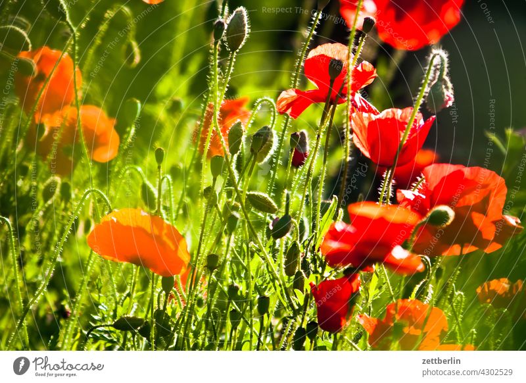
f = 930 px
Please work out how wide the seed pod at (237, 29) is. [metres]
0.011 metres.
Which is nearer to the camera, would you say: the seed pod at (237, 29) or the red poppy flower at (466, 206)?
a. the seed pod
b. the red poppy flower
a
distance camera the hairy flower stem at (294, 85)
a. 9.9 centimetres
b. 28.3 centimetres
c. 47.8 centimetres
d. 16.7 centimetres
c
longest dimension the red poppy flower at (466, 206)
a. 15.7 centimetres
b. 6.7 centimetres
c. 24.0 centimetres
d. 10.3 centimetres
b
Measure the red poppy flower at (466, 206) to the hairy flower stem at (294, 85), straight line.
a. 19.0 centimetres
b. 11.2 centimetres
b
